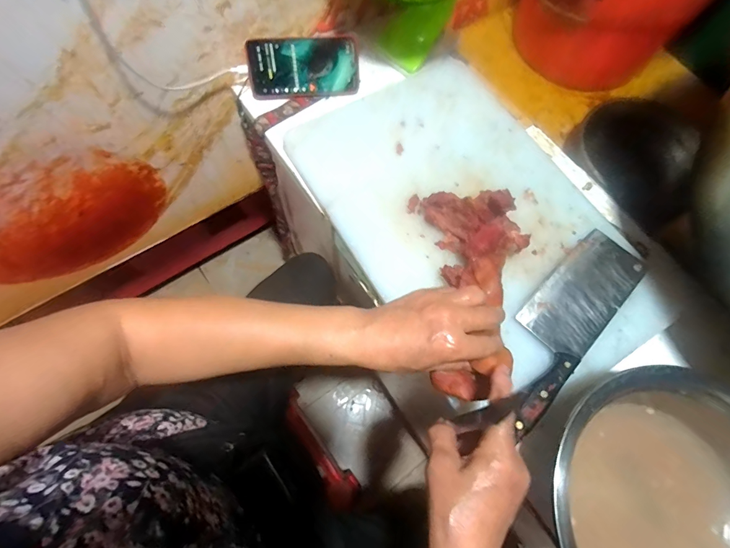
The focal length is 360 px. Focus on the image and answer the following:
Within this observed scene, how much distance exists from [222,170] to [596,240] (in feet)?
2.150

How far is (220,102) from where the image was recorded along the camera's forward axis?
0.599m

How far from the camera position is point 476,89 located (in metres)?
0.553

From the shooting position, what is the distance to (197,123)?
0.601 m

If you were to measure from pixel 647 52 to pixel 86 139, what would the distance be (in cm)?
94.9

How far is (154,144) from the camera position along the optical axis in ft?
1.926

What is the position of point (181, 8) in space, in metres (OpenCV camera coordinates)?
(-0.237, -0.344, 0.467)

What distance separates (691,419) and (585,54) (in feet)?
1.999

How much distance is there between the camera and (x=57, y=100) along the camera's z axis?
1.509ft

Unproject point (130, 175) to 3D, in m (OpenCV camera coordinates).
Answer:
(-0.396, -0.167, 0.608)

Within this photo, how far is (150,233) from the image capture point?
73.3 centimetres

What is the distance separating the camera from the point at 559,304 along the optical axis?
436mm

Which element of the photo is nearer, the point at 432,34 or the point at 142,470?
the point at 142,470

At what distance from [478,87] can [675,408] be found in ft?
1.612

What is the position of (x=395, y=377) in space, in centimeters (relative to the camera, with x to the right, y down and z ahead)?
(8.8, 30.2, 105.4)

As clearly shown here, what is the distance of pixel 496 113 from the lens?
545mm

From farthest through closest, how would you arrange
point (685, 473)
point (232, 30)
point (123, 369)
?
point (232, 30), point (685, 473), point (123, 369)

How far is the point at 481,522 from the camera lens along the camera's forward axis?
265mm

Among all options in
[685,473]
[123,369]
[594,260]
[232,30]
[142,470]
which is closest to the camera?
[142,470]

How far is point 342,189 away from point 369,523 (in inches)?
18.49

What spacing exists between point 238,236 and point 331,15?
679mm

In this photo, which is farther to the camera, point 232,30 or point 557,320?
point 232,30

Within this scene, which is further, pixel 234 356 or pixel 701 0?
pixel 701 0
